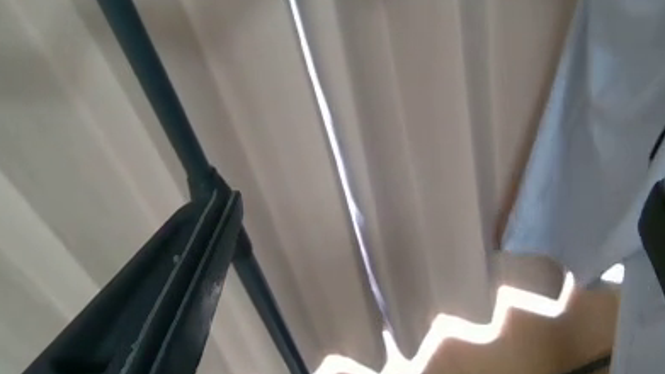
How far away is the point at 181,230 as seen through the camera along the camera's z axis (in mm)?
136

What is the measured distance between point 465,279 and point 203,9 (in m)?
0.71

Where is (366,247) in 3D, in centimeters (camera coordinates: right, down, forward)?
(6.0, 10.3, 94.7)

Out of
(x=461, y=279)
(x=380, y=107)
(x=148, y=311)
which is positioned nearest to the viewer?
(x=148, y=311)

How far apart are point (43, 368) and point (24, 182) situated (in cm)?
70.1

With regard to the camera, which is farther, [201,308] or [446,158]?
[446,158]

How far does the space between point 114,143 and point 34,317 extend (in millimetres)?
365

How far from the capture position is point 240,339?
103.2 cm

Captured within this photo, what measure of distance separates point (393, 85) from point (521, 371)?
0.70 meters

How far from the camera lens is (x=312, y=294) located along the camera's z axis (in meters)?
1.07

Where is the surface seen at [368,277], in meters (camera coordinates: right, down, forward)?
(0.066, 0.164, 0.995)

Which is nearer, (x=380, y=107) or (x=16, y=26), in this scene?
(x=16, y=26)

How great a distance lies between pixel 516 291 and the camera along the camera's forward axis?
3.942ft

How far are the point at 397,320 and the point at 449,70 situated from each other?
1.763ft

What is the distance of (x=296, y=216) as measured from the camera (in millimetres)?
913

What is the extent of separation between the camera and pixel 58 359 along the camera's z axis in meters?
0.10

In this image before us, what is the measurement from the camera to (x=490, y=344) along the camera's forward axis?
3.880ft

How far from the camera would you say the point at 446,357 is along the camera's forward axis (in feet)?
3.89

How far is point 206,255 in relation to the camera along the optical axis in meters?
0.13

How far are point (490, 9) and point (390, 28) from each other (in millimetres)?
136

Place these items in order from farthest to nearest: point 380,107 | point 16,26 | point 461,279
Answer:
1. point 461,279
2. point 380,107
3. point 16,26

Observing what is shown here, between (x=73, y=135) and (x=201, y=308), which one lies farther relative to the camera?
(x=73, y=135)

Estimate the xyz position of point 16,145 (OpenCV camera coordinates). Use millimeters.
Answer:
(-366, -47, 700)
